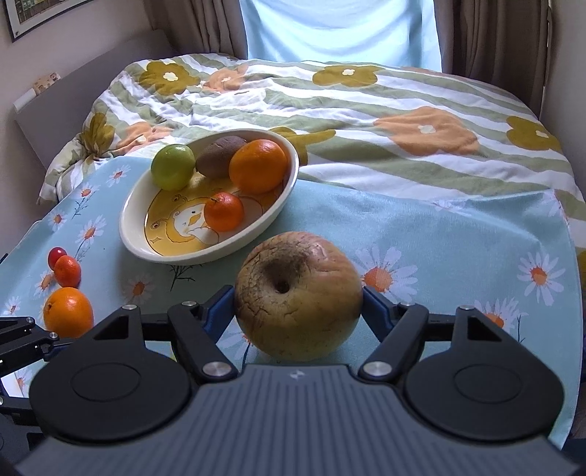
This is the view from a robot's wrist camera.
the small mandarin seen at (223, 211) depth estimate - 22.8 cm
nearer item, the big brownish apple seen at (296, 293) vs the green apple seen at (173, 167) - The big brownish apple
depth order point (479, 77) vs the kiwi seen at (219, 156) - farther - Point (479, 77)
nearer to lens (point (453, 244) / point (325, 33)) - Point (453, 244)
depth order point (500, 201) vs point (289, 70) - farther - Point (289, 70)
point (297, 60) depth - 136.7 cm
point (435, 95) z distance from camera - 74.2 cm
